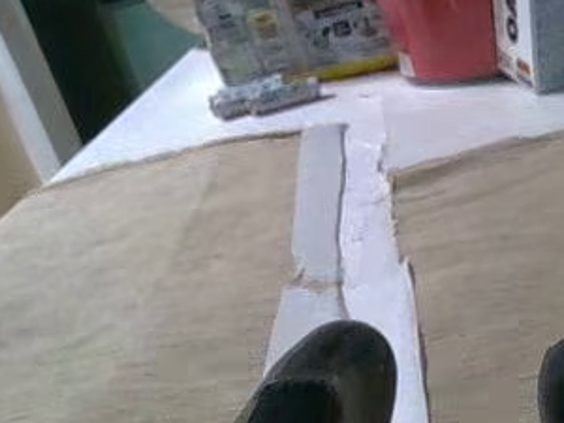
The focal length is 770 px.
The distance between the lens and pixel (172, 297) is 11 in.
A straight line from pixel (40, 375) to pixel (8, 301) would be 3 in long.
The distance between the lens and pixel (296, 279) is 11 in.
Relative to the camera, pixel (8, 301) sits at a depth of 13 in.
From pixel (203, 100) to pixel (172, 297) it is 12 in.
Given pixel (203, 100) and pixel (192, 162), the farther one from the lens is pixel (203, 100).
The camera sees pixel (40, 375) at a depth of 10 in.
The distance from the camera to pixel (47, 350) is 11 in.
